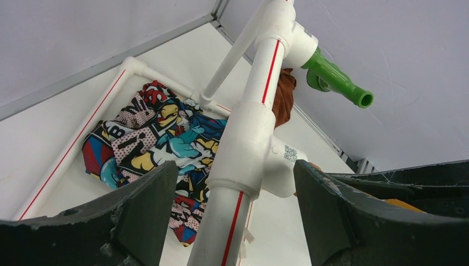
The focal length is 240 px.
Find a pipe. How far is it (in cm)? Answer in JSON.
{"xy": [215, 249], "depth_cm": 11.6}
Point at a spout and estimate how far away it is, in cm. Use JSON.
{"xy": [326, 78], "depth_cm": 26.9}
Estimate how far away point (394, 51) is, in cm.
60.3
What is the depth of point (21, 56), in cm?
38.5
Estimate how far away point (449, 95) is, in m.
0.592
